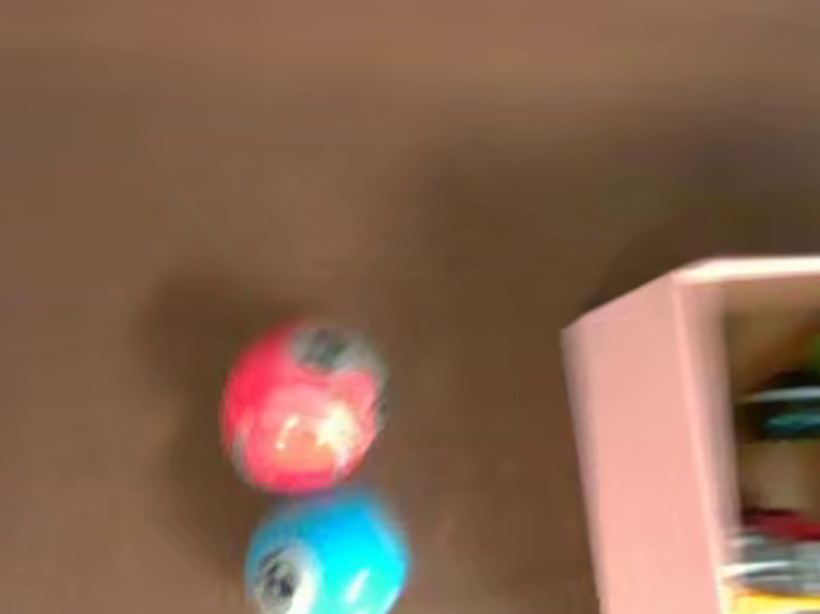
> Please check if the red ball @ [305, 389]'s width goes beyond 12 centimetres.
no
